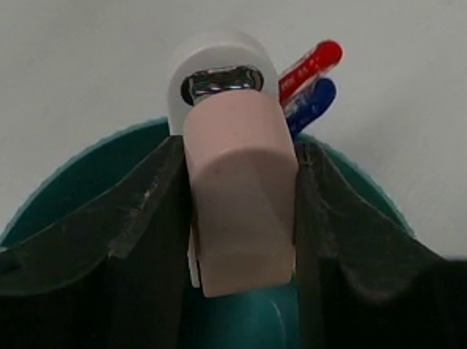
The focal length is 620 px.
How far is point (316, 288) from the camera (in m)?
0.07
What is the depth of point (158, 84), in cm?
31.7
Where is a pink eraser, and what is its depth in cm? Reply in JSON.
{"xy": [238, 187], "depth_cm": 11.7}
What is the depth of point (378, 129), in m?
0.32
